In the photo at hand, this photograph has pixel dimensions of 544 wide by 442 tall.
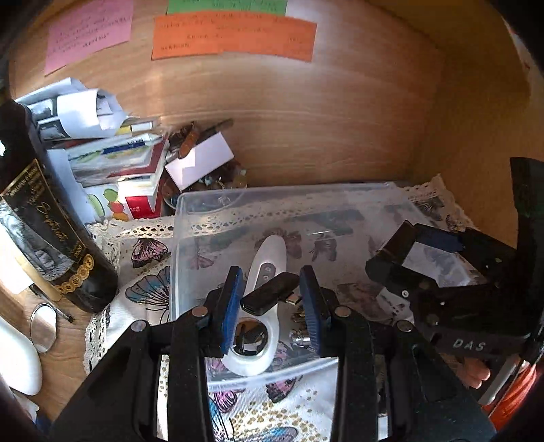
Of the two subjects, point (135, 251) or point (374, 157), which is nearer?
point (135, 251)

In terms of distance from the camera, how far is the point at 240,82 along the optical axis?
0.22 meters

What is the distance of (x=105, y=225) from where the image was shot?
0.527 feet

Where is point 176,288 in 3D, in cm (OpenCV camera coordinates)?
(-5.8, 4.1, 11.2)

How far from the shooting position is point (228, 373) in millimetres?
132

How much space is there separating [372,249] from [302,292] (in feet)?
0.61

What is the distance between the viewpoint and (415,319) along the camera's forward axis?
82mm

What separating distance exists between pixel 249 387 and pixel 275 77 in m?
0.34

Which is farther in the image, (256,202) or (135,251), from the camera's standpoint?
(256,202)

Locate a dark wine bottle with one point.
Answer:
[44,218]

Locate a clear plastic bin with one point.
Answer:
(177, 238)

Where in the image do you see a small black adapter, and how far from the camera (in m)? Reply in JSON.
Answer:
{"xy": [269, 294], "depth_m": 0.115}

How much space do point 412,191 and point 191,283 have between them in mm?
412

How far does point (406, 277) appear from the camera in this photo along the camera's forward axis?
106 millimetres

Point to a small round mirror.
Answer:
(43, 326)

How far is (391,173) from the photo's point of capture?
1.347 ft

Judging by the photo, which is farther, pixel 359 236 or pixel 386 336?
pixel 359 236

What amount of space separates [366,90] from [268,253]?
0.29m

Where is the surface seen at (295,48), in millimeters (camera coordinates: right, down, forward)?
(30, -223, 202)

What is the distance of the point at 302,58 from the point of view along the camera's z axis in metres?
0.21

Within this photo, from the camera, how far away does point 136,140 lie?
146mm
